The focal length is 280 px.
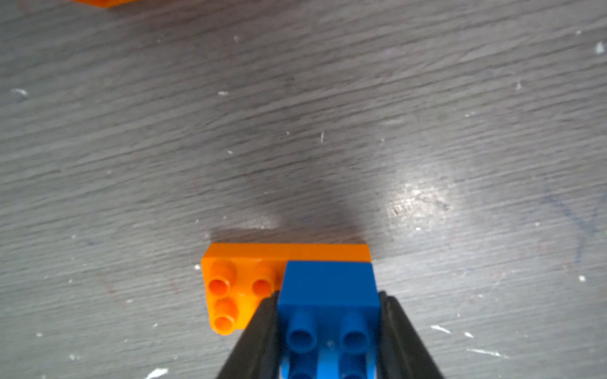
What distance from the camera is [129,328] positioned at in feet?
0.425

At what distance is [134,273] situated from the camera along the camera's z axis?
0.118 meters

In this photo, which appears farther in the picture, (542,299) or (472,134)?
(542,299)

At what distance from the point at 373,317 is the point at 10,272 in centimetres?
14.2

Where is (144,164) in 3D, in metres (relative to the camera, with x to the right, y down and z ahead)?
(-0.055, -0.009, 0.100)

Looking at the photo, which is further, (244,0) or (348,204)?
(348,204)

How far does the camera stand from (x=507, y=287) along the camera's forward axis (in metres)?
0.111

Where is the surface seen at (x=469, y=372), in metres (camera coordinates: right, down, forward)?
(0.076, 0.078, 0.129)

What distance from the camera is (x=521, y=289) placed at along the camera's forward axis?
4.35 inches

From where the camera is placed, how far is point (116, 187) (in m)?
0.104

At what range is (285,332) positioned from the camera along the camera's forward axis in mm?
80

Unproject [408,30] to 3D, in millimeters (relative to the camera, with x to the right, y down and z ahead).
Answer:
(32, -45, 77)

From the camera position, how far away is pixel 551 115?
3.29 inches

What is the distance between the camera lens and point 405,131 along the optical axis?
0.292ft

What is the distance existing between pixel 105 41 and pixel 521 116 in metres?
0.135

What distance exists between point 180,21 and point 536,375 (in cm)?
19.9

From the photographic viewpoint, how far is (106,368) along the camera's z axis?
140mm

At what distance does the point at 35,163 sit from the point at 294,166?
0.297ft

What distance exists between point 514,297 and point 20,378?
0.728ft

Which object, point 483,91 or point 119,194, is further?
point 119,194

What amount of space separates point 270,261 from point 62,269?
3.42 inches
